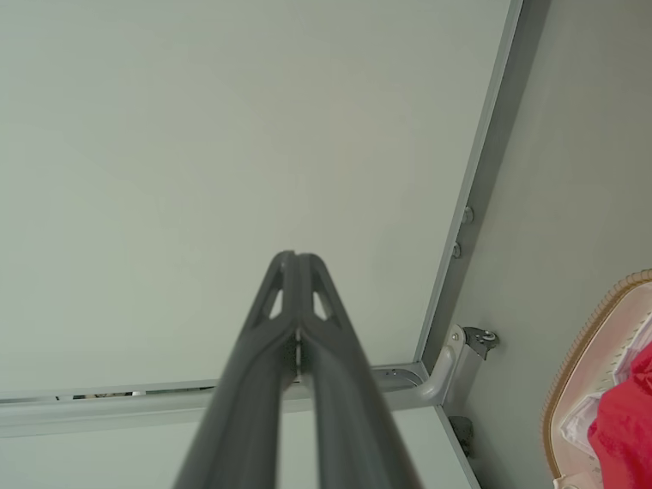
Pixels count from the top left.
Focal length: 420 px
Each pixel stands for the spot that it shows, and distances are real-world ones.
Input: Please determine how far apart pixel (43, 310) and pixel (140, 335) are.
Output: 19.3 cm
Input: Could you estimate how far pixel (140, 335) is from the camera?
Output: 85.8 cm
Input: Estimate depth: pixel (47, 184).
Output: 64.5 cm
